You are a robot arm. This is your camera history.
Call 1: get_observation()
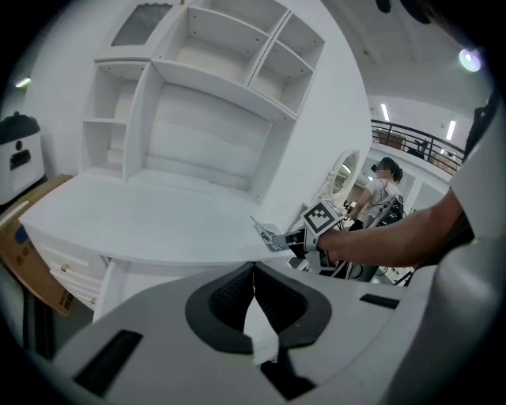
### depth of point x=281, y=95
61.4 centimetres

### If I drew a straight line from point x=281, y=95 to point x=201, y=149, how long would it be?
62.2 centimetres

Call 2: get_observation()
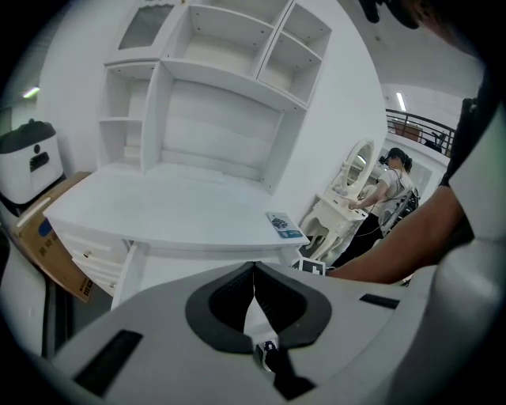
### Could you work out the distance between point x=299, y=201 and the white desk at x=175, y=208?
111.4 centimetres

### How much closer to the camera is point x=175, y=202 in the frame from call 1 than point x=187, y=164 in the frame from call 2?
26.7 centimetres

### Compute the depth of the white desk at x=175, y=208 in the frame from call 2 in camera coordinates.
34.7 centimetres

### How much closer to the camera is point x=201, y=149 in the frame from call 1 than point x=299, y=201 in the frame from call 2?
54.4 centimetres

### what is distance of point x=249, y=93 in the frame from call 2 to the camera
50.8 centimetres

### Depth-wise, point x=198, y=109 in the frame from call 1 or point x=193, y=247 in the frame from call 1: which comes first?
point x=193, y=247 in the frame from call 1

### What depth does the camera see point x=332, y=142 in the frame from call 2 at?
91.0 centimetres

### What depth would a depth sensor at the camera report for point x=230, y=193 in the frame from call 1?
69.5 centimetres

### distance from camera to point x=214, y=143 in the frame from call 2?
67.4 centimetres

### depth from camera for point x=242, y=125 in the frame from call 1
65.7 centimetres

